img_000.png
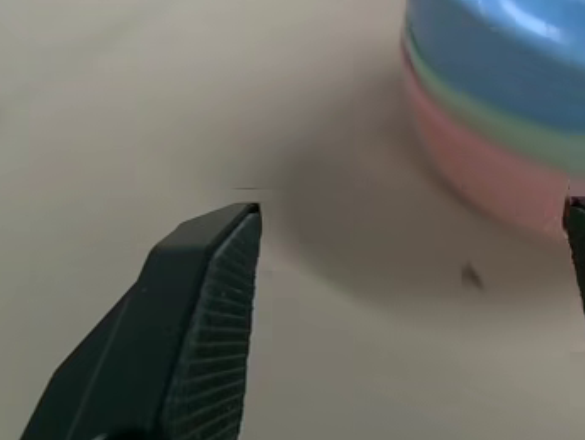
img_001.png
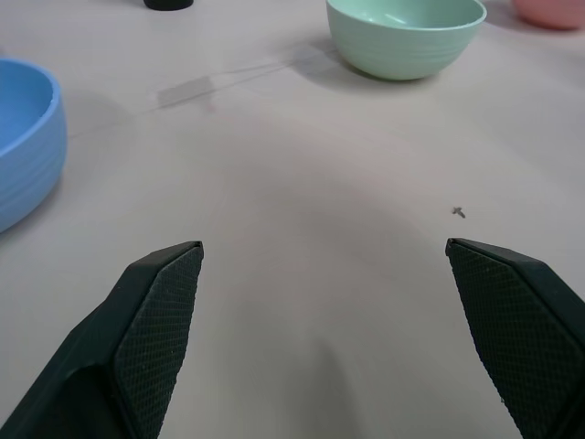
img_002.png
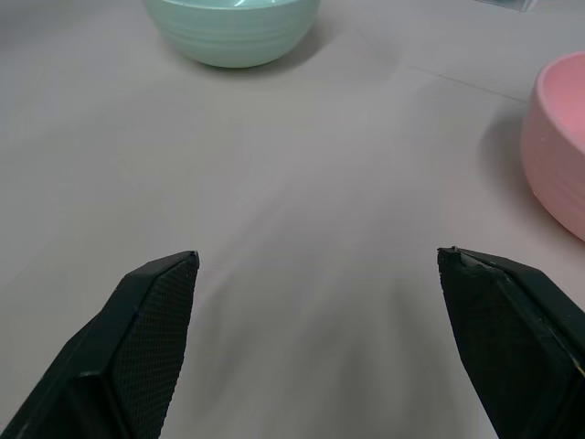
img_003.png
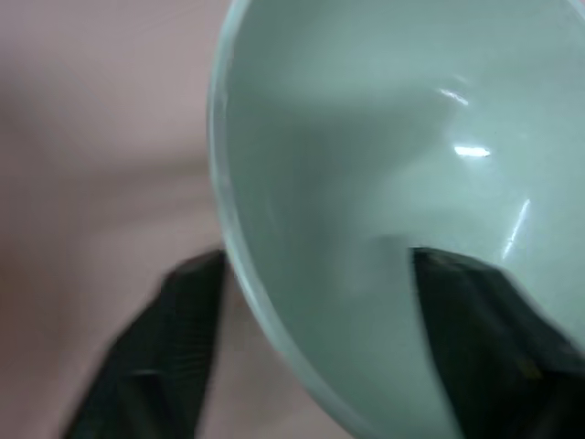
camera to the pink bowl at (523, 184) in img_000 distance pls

0.196 m.

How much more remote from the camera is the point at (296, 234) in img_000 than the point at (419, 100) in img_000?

0.039 m.

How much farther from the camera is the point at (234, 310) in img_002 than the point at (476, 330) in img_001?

0.061 m.

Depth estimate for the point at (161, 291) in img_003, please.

0.074 m.

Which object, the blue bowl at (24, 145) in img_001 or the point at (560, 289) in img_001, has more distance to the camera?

The blue bowl at (24, 145) in img_001.

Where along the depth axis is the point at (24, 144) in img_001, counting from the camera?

0.163 m.

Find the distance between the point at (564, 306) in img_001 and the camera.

0.063 m.

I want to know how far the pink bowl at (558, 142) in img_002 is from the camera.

0.151 m.

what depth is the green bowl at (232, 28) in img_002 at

0.216 m.

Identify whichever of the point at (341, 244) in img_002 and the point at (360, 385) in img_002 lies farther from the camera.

The point at (341, 244) in img_002.

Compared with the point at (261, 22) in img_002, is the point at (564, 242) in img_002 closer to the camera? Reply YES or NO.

YES.

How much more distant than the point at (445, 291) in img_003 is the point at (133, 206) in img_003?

0.022 m.

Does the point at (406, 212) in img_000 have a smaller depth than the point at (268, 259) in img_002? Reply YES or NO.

NO.

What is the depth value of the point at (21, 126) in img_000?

0.293 m.

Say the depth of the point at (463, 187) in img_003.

0.129 m.

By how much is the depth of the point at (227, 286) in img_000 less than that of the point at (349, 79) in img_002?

0.188 m.

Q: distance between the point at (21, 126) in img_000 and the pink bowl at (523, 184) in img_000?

0.210 m.

